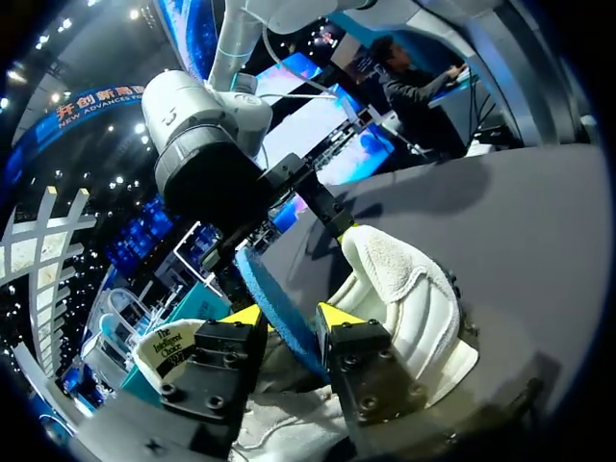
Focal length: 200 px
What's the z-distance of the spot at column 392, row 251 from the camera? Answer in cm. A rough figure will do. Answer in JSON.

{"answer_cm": 10}

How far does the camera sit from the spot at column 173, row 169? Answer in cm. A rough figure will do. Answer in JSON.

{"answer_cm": 10}

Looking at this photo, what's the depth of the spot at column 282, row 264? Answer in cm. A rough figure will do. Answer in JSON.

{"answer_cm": 58}

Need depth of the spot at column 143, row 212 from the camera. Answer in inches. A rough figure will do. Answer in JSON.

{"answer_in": 144}

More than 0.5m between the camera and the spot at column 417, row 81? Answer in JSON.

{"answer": true}

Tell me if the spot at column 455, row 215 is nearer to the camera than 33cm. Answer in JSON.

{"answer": true}

